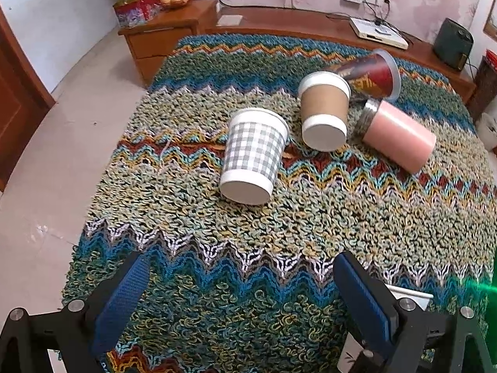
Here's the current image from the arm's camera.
In the camera's frame, with x right, y down, z forward, what is the (x, y, z) position of the pink tumbler in centimeters? (19.0, -6.3, 24.0)
